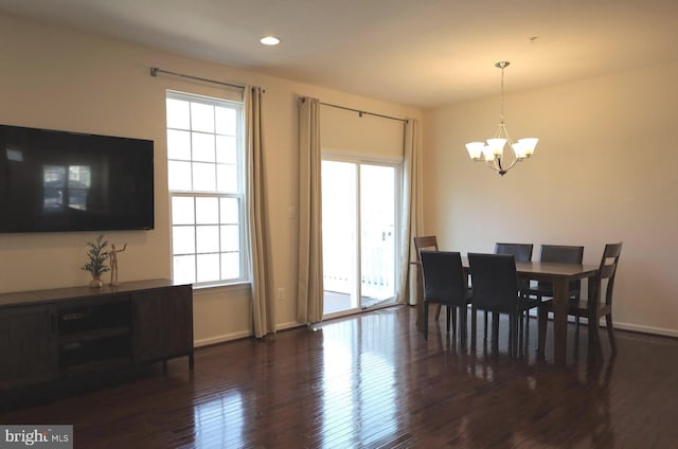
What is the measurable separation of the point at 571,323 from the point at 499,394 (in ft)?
8.36

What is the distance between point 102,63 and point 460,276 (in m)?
3.73

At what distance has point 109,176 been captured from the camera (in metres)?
3.89

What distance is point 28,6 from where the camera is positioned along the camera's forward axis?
331 centimetres

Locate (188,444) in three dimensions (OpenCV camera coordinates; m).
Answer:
(-0.85, 1.24, 2.60)

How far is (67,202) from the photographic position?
3.66 m

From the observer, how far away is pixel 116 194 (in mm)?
3930

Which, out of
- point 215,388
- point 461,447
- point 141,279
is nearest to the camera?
point 461,447

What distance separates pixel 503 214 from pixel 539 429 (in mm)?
3690

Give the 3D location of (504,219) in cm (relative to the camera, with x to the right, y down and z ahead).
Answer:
(218, -6, 603)

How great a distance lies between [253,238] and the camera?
4.71 m

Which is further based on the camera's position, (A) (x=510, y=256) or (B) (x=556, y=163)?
(B) (x=556, y=163)

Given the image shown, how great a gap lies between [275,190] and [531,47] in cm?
289

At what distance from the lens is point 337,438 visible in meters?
2.64

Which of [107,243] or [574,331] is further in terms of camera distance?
[574,331]

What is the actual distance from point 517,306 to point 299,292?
2341 mm

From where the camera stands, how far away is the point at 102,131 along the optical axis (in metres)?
3.90

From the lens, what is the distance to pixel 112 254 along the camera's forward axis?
3848 mm

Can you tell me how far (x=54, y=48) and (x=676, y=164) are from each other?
19.2 feet

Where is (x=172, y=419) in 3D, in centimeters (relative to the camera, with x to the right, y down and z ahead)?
(-106, 124, 292)

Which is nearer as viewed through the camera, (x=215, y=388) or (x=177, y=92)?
(x=215, y=388)

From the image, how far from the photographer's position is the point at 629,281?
5.02m

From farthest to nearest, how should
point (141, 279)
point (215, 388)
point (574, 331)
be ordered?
point (574, 331), point (141, 279), point (215, 388)
